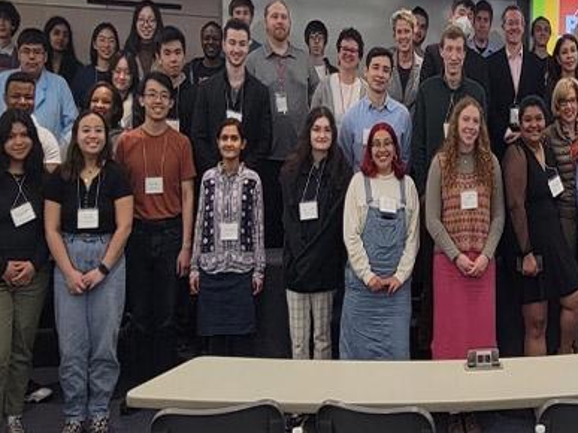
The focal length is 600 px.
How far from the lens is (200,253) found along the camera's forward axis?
3593 mm

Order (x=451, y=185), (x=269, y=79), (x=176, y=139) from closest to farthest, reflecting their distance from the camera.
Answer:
(x=451, y=185), (x=176, y=139), (x=269, y=79)

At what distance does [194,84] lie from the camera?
474 cm

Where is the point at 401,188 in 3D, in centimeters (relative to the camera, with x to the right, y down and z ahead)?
(62, -15, 321)

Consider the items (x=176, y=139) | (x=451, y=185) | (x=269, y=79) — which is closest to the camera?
(x=451, y=185)

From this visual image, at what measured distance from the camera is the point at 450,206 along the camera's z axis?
10.5 feet

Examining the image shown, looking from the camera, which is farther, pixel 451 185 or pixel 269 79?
pixel 269 79

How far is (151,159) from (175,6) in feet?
13.5

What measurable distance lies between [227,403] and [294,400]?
232 millimetres

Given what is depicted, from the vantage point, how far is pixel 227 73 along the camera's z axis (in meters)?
4.13

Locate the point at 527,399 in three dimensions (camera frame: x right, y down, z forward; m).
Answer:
(0.86, 0.66, 2.08)

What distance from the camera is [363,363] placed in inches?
99.1

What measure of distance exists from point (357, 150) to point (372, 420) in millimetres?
2073

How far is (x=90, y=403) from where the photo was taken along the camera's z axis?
11.8 ft

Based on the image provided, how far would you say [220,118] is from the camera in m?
4.04

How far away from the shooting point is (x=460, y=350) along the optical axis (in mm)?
3195

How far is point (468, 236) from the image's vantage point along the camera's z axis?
10.4 ft

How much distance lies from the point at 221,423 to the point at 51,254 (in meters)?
1.90

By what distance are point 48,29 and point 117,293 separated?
9.68 ft

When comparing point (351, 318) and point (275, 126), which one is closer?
point (351, 318)

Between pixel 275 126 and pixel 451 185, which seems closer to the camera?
pixel 451 185

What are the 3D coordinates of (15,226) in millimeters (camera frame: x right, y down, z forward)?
(-1383, 45, 3432)

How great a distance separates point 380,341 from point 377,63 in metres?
1.60
